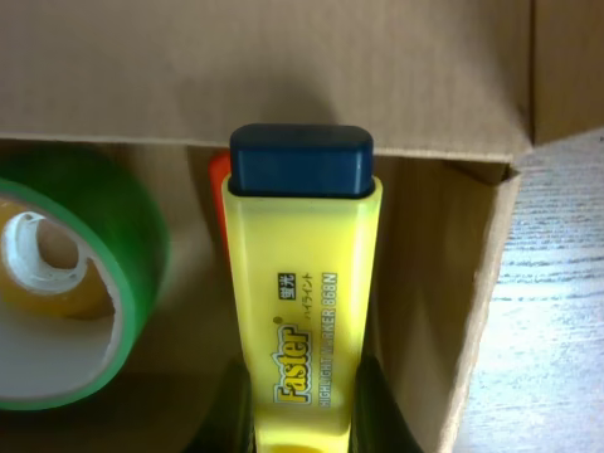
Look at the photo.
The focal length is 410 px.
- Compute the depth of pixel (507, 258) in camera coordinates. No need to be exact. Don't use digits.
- nineteen centimetres
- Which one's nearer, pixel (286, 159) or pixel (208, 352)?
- pixel (286, 159)
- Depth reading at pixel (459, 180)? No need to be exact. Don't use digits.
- nine centimetres
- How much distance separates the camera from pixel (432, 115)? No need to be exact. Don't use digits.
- seven centimetres
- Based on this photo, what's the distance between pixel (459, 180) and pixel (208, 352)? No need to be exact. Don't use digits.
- sixteen centimetres
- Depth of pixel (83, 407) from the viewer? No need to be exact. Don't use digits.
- nineteen centimetres
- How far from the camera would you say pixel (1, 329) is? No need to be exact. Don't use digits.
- seventeen centimetres
